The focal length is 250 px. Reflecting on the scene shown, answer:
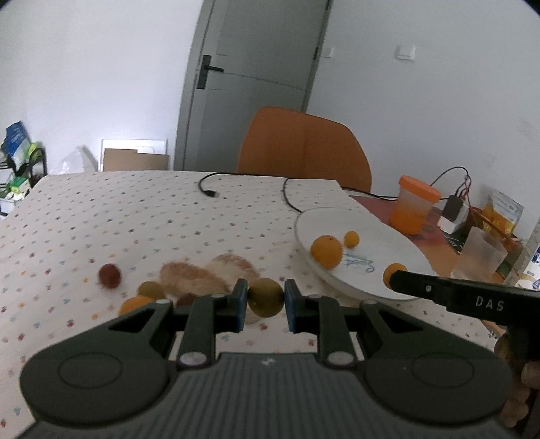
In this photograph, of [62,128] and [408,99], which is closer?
[408,99]

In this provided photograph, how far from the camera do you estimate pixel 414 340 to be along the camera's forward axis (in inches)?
2.41

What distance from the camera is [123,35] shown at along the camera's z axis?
0.985 metres

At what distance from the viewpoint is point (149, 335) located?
0.219ft

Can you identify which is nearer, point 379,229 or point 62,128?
point 379,229

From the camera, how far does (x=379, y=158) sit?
3.607ft

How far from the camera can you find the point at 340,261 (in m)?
0.317

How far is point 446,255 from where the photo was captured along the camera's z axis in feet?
1.419

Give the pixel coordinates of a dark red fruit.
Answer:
(109, 275)

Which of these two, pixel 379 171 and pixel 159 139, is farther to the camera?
pixel 159 139

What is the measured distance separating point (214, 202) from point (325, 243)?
0.196 meters

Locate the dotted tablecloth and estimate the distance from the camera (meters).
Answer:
(134, 219), 0.303 meters

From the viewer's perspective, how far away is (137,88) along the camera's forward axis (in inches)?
47.56

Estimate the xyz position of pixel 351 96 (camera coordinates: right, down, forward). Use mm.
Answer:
(459, -725, 1224)

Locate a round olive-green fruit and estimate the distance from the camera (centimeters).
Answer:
(265, 297), 13.9 centimeters

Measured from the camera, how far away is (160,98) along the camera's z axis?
4.281 ft

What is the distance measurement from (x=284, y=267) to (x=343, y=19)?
1716 mm

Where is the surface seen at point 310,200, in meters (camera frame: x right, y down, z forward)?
(0.080, -0.051, 0.482)

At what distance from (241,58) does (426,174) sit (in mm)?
1259

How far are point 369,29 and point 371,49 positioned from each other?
14.8 centimetres

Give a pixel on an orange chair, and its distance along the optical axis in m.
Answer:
[303, 149], 0.768 m
